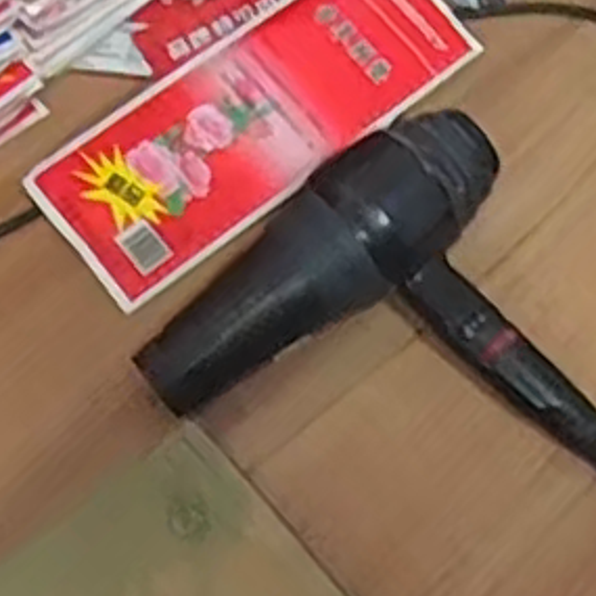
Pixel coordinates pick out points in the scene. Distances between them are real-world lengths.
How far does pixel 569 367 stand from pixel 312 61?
265 mm

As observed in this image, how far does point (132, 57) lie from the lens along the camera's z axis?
82.7 cm

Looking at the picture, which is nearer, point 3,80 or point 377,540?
point 377,540

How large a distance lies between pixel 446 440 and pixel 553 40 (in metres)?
0.304

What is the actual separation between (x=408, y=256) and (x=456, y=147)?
0.071 meters

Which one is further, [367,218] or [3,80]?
[3,80]

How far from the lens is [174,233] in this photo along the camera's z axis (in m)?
0.753

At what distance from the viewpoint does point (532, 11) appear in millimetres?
829

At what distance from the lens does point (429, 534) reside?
66.4cm

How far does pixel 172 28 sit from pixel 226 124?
0.339 feet

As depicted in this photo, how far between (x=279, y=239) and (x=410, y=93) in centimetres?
18.0

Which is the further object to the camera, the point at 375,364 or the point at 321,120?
the point at 321,120

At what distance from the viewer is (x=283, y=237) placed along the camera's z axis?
2.226ft

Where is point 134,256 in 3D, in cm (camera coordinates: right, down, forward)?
(-10.2, -2.6, 74.5)

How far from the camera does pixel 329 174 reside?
68.4cm

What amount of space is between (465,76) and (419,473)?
283 mm

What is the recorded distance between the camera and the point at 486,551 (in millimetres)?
659

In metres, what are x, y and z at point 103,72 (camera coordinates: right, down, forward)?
(-0.134, -0.156, 0.818)

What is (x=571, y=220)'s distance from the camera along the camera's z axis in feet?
2.434

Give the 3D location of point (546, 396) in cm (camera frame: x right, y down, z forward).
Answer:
(14.2, 5.6, 68.2)

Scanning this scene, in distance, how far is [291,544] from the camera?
0.536m
